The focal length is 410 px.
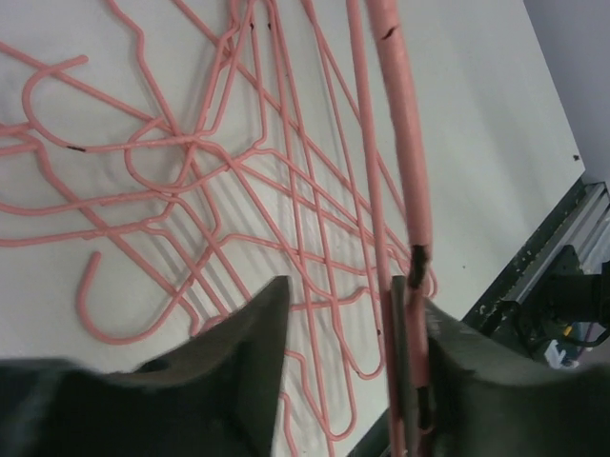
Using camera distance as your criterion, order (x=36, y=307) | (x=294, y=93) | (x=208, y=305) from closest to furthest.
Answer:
(x=36, y=307) < (x=208, y=305) < (x=294, y=93)

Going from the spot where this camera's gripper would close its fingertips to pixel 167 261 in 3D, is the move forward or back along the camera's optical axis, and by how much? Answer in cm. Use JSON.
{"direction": "forward", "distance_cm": 14.0}

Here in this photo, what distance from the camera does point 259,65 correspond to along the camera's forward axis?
1.120 ft

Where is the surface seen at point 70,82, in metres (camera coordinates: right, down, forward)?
(-0.147, -0.092, 0.273)

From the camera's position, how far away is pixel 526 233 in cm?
53.9

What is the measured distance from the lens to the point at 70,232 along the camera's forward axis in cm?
26.2

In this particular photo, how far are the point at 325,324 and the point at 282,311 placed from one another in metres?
0.23

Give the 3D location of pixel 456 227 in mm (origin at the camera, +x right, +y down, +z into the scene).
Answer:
(173, -2, 457)

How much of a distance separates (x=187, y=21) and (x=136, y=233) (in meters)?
0.17

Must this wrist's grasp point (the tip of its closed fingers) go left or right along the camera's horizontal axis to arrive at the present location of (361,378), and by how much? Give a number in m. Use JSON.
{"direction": "right", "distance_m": 0.038}

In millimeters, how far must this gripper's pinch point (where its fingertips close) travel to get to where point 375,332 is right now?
244

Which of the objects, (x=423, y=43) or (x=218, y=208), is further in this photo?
(x=423, y=43)

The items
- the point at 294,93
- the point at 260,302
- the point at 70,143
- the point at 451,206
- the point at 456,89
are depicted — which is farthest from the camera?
the point at 456,89

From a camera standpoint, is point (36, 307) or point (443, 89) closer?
point (36, 307)

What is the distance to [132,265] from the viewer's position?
27.7 centimetres

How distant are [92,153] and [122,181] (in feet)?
0.08

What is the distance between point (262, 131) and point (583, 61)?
2.014 ft

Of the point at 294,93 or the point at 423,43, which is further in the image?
the point at 423,43

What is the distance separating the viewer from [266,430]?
0.10 m

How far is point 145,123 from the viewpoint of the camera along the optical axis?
0.29m

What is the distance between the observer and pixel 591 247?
0.64 m

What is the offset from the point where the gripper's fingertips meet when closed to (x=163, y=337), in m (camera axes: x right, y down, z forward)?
(-0.105, 0.053, 0.132)

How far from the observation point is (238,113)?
33.2 cm

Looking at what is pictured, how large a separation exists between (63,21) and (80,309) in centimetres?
18.3

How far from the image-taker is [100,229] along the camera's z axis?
10.61 inches

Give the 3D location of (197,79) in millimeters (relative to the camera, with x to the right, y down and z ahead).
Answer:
(-80, -112, 318)

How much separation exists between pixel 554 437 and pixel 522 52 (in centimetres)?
70.6
